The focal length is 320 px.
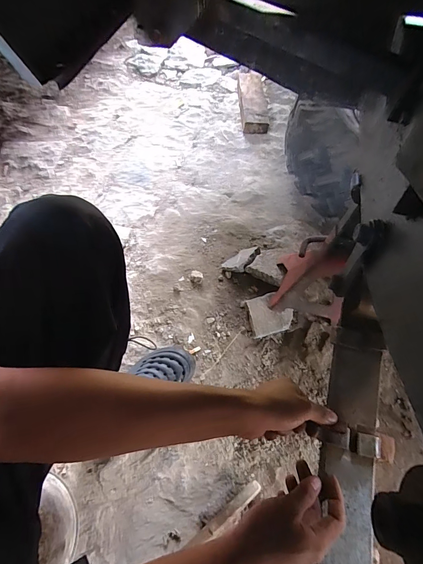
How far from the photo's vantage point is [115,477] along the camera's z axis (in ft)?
2.029

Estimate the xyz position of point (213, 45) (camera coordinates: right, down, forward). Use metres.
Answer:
(0.004, -0.403, 0.543)

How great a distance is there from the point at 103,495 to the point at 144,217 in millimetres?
711

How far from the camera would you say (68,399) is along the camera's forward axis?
29.5 cm

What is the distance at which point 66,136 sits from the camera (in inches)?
45.59

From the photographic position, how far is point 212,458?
0.639 meters

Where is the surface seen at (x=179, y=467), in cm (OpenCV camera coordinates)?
(-6.2, 36.4, 62.7)

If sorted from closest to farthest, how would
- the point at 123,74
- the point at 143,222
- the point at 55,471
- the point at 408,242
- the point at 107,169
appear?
the point at 408,242 → the point at 55,471 → the point at 143,222 → the point at 107,169 → the point at 123,74

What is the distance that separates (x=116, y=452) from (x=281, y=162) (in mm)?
1095

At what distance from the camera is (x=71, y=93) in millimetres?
1262

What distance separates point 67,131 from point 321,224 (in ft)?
3.208

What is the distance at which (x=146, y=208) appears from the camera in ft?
3.276

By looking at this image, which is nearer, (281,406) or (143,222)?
(281,406)

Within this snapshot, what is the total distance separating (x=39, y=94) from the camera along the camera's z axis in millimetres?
1243

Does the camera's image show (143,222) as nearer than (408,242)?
No

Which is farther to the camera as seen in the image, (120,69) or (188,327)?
(120,69)

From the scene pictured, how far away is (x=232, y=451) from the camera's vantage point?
2.115ft

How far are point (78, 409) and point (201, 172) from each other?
96.6 centimetres

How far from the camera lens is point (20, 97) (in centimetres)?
125.5

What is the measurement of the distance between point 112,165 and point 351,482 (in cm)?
108.6

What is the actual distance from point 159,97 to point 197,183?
534 millimetres

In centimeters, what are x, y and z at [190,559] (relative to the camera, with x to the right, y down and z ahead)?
(-2.2, 28.5, 32.6)

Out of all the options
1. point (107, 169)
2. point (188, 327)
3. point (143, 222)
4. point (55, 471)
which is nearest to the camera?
point (55, 471)
